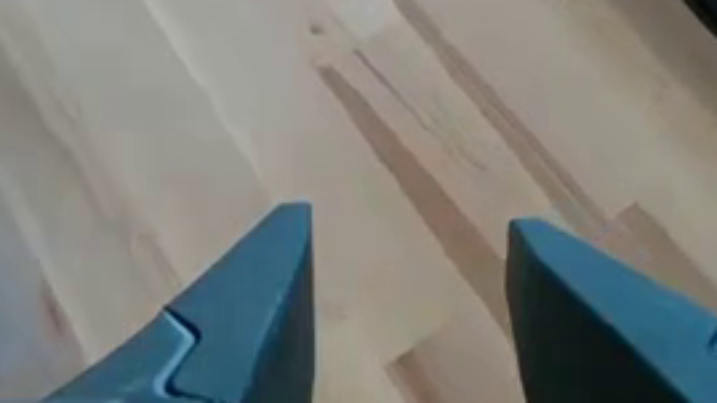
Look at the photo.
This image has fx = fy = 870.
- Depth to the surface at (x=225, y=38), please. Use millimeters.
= 365
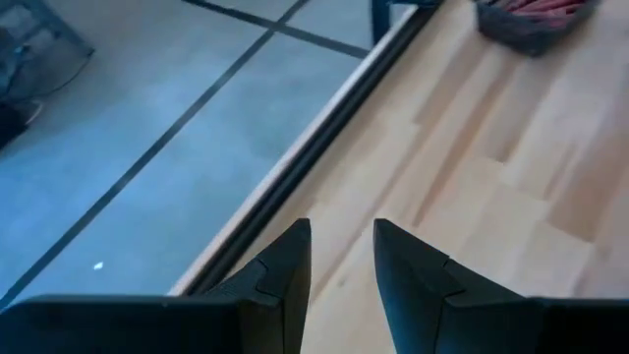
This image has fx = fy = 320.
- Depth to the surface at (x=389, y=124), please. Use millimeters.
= 396
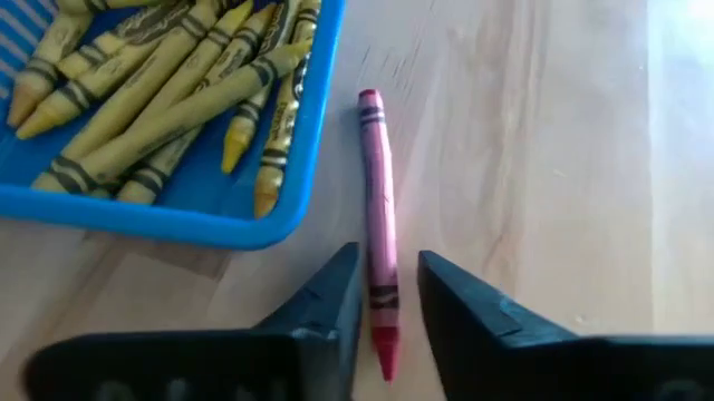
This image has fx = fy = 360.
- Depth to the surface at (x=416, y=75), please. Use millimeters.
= 141
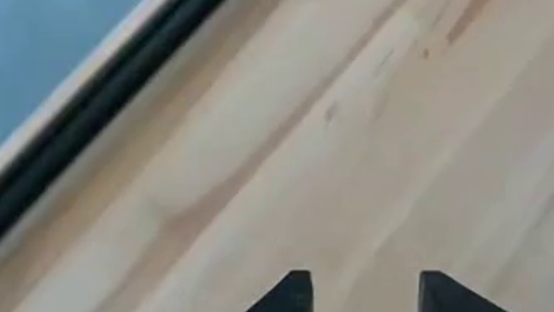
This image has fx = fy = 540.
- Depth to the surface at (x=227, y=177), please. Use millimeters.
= 339
